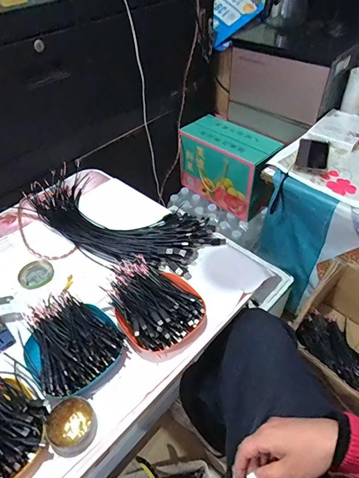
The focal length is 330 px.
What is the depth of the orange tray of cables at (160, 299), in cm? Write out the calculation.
Opposite edges: (112, 269), (195, 328)
Real size ~ 17.3 cm
Apparent size = sqrt((195 - 112)**2 + (328 - 269)**2) = 102 px
Depth = focal length * real size / apparent size = 330 * 17.3 / 102 = 56.0 cm
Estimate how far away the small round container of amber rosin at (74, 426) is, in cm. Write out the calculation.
Opposite edges: (71, 397), (71, 457)
Real size ~ 8.3 cm
Apparent size = 457 - 397 = 60 px
Depth = focal length * real size / apparent size = 330 * 8.3 / 60 = 45.7 cm
